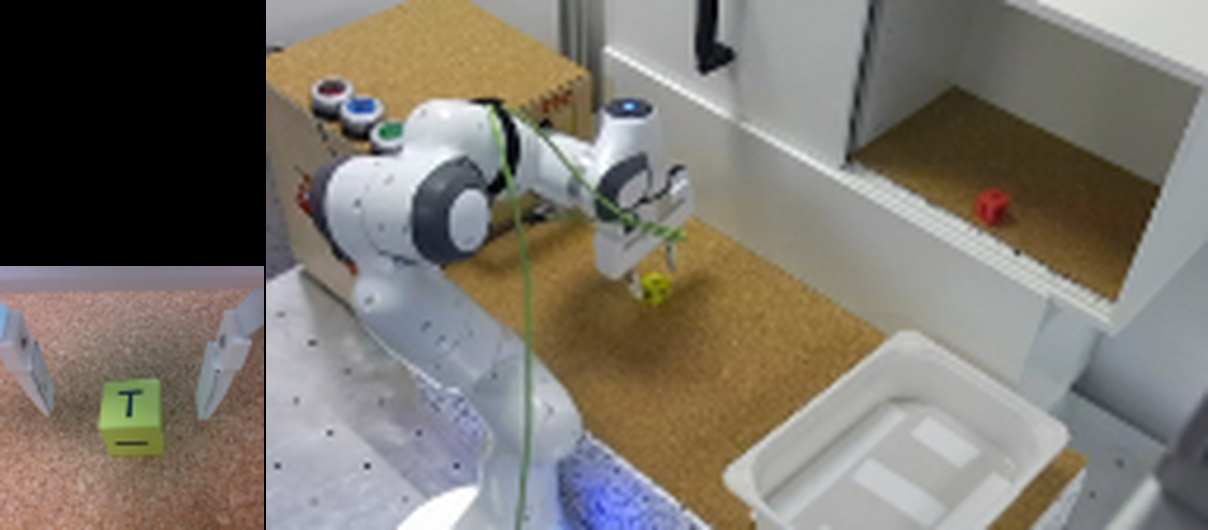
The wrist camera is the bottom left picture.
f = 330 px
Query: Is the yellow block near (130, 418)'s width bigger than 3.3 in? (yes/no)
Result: no
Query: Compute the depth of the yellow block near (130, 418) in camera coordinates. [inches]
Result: The yellow block near (130, 418) sits about 7.4 in away.
